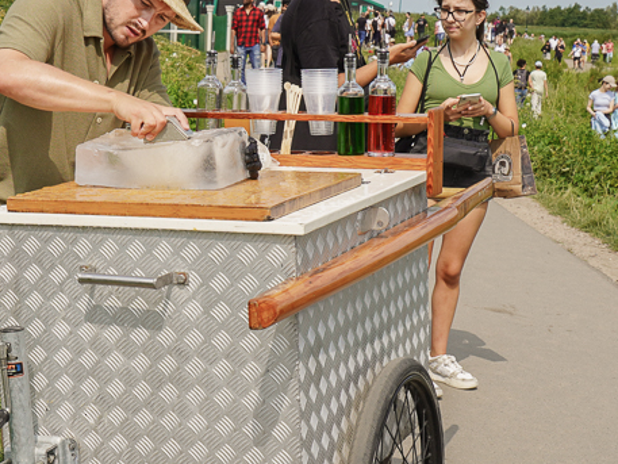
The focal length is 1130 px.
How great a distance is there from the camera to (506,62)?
5.81 metres

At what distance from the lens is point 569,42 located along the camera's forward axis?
60.4 m

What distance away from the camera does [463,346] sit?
681 centimetres

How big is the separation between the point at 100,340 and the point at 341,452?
0.75m

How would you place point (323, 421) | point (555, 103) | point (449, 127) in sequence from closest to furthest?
1. point (323, 421)
2. point (449, 127)
3. point (555, 103)

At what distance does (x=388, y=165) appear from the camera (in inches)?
155

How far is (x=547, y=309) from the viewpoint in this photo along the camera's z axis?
26.2 feet

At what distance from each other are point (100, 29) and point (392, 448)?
1.50 meters

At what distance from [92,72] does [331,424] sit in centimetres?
121

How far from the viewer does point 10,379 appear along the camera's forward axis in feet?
9.13

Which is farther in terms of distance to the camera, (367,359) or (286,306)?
(367,359)

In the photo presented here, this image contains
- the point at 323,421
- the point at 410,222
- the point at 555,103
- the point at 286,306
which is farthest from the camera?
the point at 555,103

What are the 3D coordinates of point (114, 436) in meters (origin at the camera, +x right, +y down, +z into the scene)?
(-0.50, 0.52, 2.86)

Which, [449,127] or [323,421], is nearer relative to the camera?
[323,421]

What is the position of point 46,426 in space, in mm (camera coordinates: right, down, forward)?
(-683, 509, 2891)

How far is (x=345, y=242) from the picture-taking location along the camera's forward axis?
3077 millimetres

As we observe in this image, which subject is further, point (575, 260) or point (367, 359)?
point (575, 260)

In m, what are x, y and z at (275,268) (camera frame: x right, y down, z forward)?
(-0.08, 0.09, 2.65)

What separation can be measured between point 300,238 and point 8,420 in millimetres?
879

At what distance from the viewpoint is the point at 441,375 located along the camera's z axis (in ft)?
19.7

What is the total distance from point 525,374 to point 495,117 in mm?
1666

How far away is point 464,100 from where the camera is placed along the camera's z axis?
188 inches

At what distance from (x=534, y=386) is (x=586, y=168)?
9.19 meters
